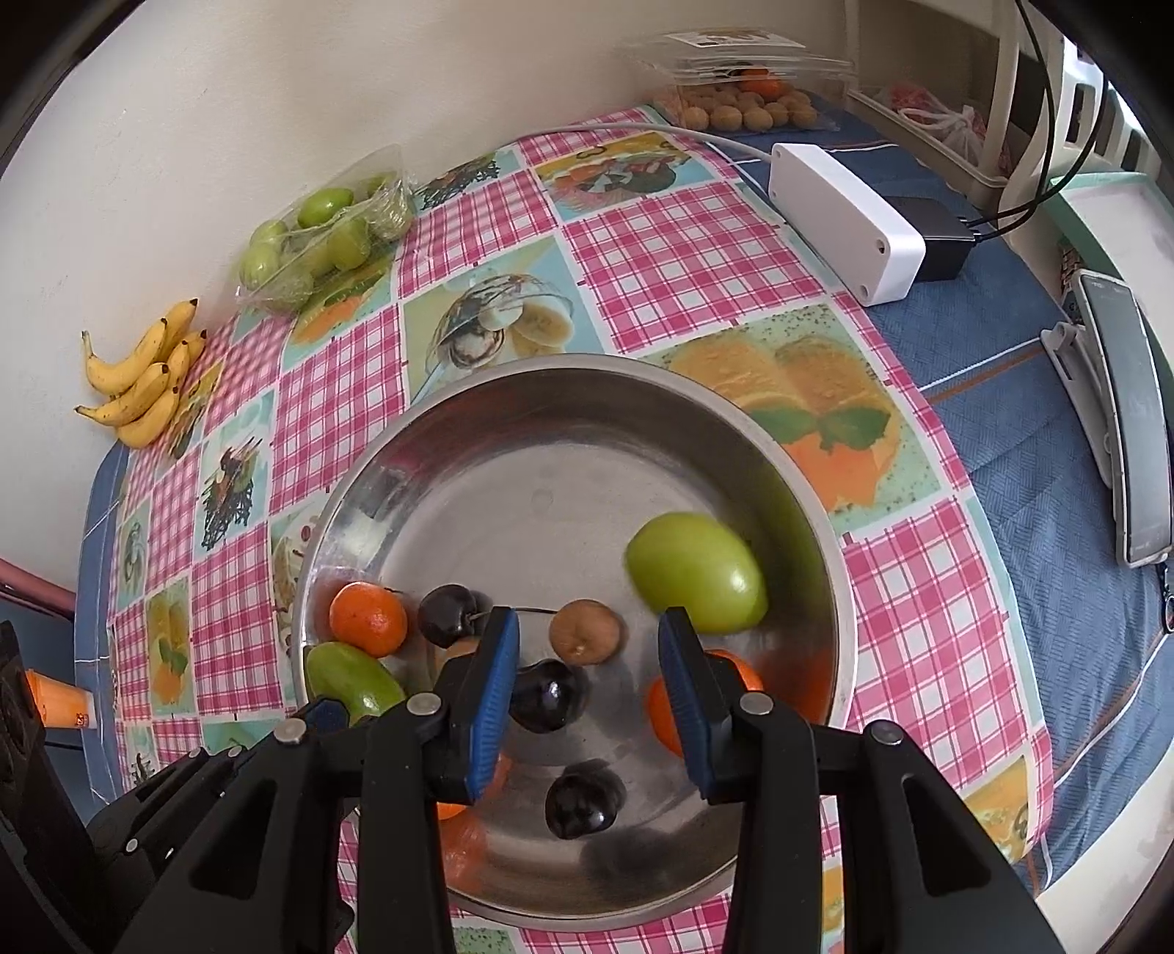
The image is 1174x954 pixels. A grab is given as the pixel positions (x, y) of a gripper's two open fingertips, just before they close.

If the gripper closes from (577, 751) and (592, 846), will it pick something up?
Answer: Yes

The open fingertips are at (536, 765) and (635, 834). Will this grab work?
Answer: Yes

